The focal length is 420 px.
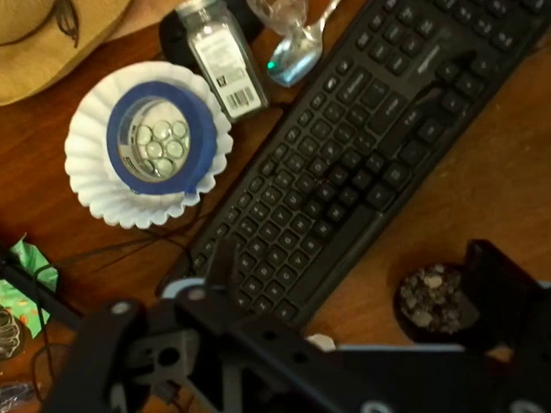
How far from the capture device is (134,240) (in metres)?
0.44

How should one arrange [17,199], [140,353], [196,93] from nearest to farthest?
[140,353], [196,93], [17,199]

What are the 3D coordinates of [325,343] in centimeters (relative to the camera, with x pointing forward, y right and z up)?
(38.7, 4.6, -12.6)

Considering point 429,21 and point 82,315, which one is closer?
point 429,21

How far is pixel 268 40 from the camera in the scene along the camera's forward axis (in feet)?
1.29

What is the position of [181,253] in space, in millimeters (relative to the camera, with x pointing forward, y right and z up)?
(413, -92, -47)

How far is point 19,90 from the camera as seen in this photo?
430 millimetres

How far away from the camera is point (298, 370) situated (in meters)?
0.08

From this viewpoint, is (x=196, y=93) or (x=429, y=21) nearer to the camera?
(x=429, y=21)

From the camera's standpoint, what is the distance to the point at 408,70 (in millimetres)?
363

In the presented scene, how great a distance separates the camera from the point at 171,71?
1.308ft

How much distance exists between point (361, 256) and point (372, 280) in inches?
1.06

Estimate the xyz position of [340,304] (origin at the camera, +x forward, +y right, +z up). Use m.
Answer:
(0.402, 0.062, -0.093)

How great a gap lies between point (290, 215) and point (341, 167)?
0.207ft

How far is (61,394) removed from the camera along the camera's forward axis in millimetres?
80

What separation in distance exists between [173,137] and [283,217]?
0.463 feet

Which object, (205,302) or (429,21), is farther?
(429,21)

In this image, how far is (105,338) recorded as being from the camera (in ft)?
0.31

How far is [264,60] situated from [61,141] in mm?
239

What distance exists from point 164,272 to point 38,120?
0.22 m

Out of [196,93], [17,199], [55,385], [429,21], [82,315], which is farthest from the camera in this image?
[17,199]

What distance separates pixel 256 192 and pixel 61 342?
28.7 centimetres

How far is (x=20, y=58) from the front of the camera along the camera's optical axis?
43.6 cm
